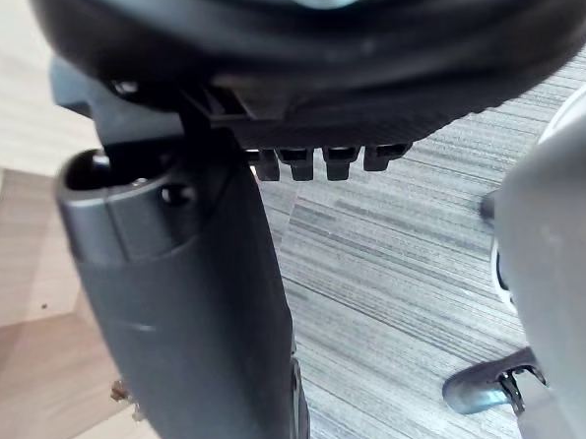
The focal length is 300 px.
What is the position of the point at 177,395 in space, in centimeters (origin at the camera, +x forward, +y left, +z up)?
(6.4, 2.4, -3.7)

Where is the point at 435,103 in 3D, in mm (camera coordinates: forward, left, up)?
(58, -28, 23)

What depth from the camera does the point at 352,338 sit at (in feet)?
2.01

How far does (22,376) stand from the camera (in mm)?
550

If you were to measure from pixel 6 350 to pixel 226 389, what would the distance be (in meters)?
0.78

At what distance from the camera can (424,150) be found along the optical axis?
58.3 centimetres

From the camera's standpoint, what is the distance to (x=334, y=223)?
0.64 m

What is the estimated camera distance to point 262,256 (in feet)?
0.23

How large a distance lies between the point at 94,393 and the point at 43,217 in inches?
15.56

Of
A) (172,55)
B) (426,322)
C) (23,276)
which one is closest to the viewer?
(172,55)

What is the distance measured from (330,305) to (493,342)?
30.4 cm

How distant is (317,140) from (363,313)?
0.59m

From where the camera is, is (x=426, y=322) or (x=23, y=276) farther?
(x=23, y=276)

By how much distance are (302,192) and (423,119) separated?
607 mm

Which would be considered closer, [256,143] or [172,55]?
[172,55]

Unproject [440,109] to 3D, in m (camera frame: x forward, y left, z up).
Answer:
(0.061, -0.031, 0.023)

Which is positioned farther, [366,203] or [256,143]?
[366,203]

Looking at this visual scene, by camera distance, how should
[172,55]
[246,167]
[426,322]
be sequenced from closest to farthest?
[172,55]
[246,167]
[426,322]

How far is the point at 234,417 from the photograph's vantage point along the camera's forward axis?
6.9 cm

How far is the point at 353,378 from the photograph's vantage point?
60.8 cm

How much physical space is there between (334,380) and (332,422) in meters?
0.09

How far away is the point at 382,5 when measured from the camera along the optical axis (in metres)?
0.04

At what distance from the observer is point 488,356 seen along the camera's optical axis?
0.52 m
